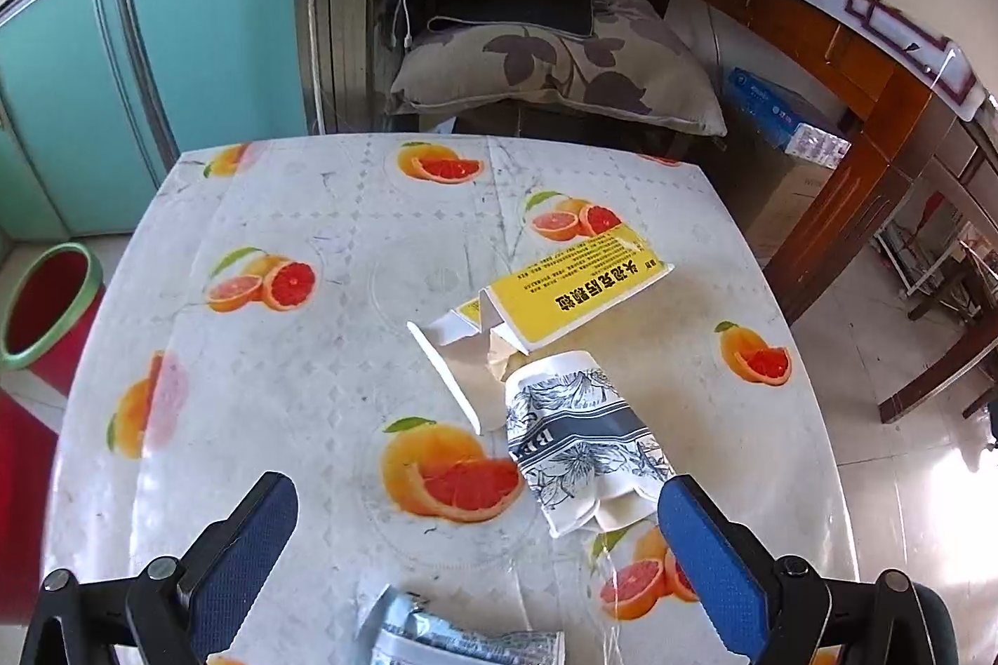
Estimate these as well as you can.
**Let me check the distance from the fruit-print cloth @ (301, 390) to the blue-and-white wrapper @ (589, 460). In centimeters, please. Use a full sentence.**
The fruit-print cloth @ (301, 390) and the blue-and-white wrapper @ (589, 460) are 15.8 centimeters apart.

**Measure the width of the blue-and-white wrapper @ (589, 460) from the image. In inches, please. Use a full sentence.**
From the image, the width of the blue-and-white wrapper @ (589, 460) is estimated at 2.3 inches.

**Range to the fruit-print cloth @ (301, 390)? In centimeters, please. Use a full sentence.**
The fruit-print cloth @ (301, 390) is at a depth of 22.5 centimeters.

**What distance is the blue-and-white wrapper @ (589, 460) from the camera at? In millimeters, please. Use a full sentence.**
Looking through the camera, the blue-and-white wrapper @ (589, 460) is about 202 millimeters away.

